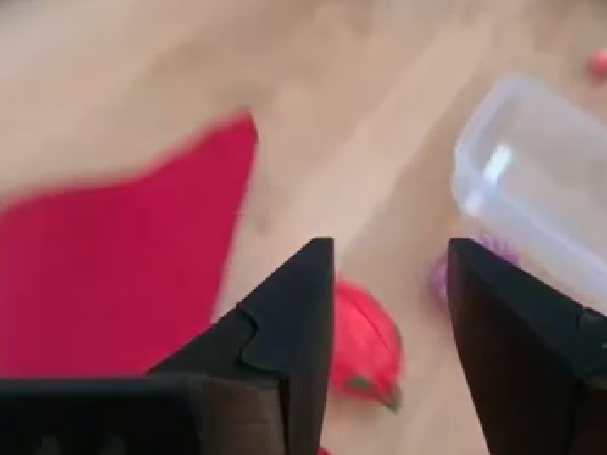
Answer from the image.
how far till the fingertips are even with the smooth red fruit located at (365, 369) 0.126 m ahead.
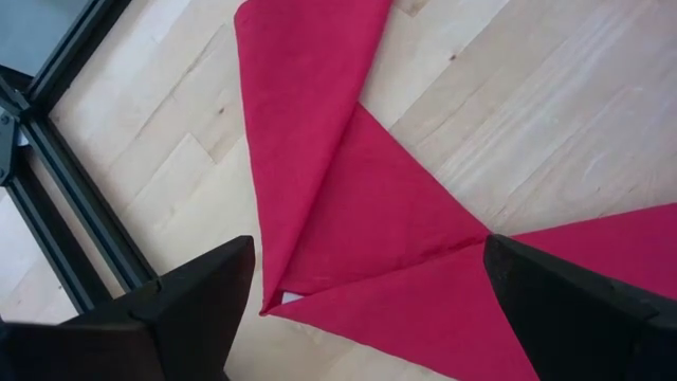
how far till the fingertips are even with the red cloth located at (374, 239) 0.127 m ahead.
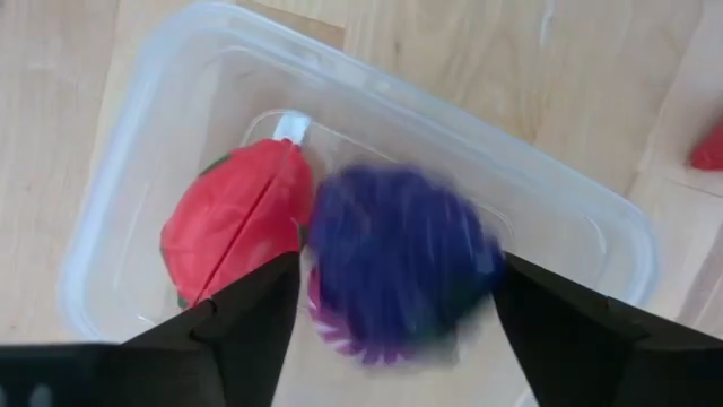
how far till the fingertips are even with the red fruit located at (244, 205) 0.016 m ahead.
